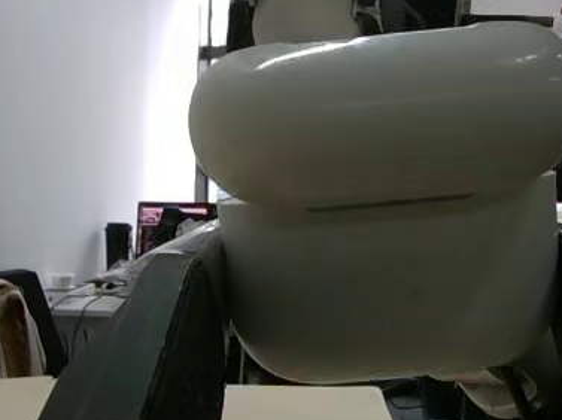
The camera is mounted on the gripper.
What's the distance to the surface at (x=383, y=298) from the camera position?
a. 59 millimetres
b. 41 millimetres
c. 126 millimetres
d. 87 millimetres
d
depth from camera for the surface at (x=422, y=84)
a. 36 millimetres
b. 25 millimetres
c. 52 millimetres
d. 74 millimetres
d
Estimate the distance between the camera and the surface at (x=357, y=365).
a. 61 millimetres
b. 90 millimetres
b
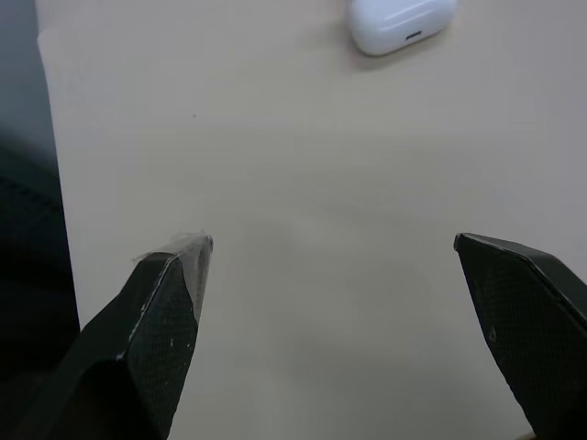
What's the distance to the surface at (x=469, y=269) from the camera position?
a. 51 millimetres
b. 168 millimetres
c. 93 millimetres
c
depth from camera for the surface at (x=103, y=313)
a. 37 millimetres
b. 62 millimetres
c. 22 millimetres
b
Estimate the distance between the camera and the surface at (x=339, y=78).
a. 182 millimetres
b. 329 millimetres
a
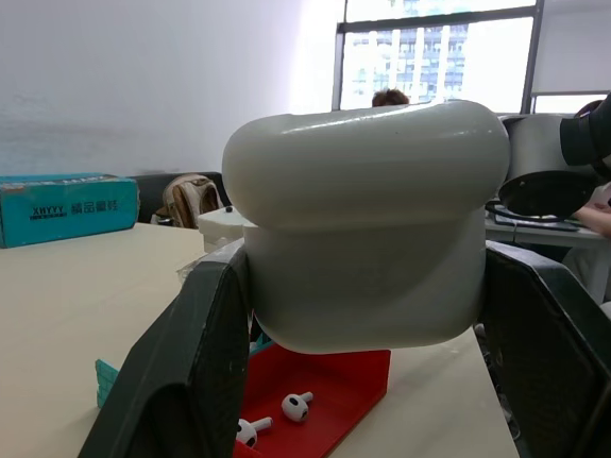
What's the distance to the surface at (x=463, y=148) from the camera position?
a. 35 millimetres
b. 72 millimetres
b
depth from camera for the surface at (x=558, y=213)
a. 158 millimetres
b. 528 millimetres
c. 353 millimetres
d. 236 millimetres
c
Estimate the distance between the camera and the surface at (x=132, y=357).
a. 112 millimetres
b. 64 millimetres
b
